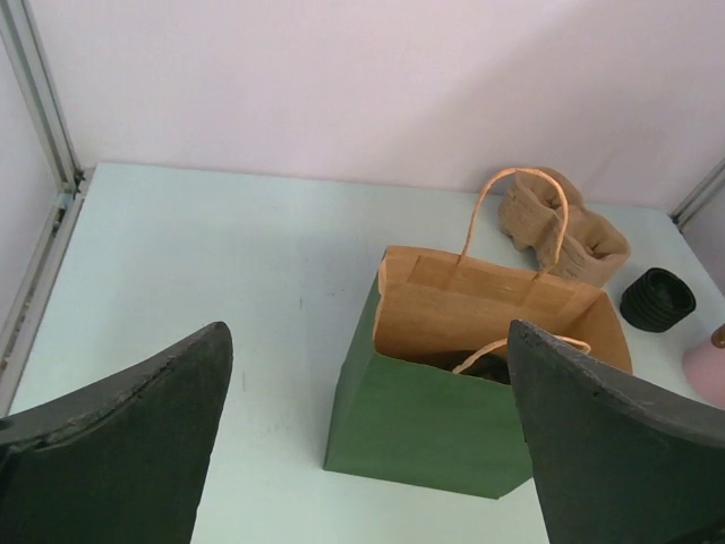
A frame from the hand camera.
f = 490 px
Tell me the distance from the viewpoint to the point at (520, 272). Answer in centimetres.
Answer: 43.8 cm
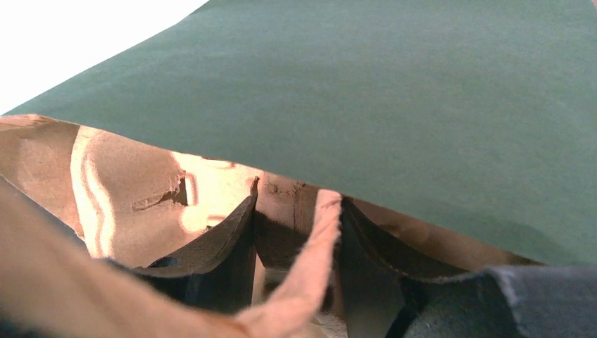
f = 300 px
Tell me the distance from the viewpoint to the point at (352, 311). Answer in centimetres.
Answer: 10.0 cm
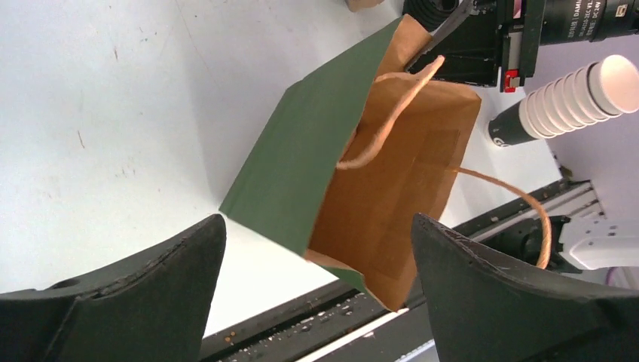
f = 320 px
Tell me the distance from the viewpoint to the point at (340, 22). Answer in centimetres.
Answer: 61.5 cm
